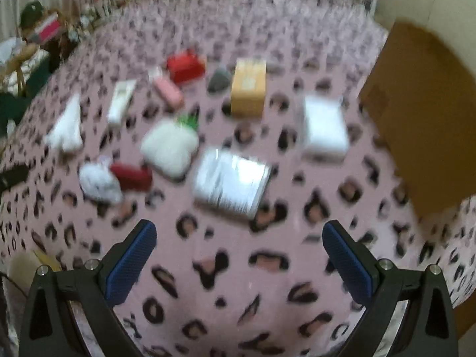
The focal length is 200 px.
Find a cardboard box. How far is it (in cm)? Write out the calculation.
Location: (248, 85)
Opposite edges: (231, 87), (265, 88)
Size in the image = sqrt((265 - 231)**2 + (88 - 87)**2) = 34 px
True size ~ 4.5 cm
Distance = focal length * true size / size in the image = 200 * 4.5 / 34 = 26.5 cm
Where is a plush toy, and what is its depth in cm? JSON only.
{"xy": [171, 143], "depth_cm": 24.2}
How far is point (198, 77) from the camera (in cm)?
33.9
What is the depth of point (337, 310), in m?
0.168
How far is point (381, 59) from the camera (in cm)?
21.1
